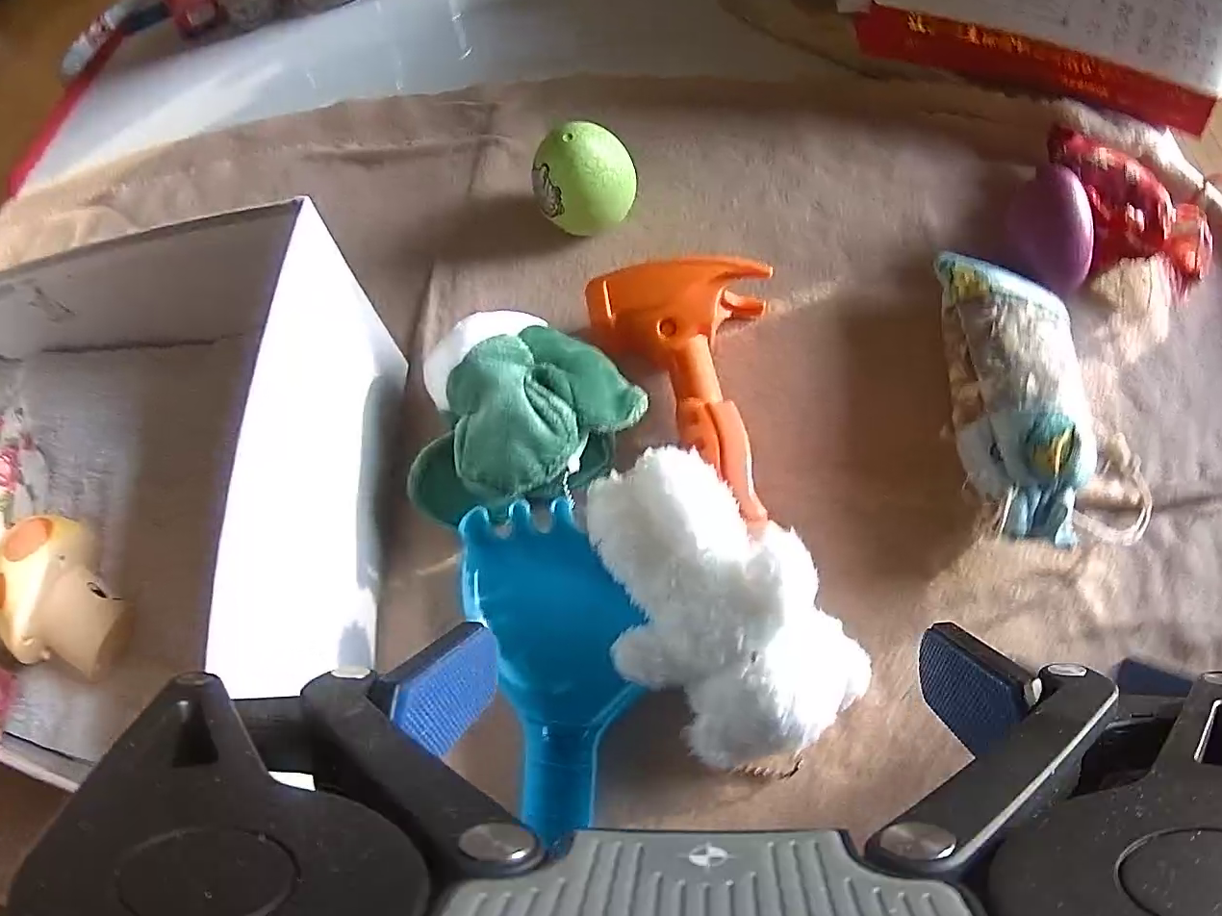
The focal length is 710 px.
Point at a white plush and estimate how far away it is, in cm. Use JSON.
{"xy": [728, 609], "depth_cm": 23.1}
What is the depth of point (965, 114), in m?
0.336
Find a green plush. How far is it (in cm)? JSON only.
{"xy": [526, 417], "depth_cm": 24.8}
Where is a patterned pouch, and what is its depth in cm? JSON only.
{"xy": [1012, 397], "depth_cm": 26.9}
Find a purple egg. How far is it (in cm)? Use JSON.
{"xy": [1051, 229], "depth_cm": 30.2}
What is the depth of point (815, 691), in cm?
23.3
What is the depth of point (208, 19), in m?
0.387
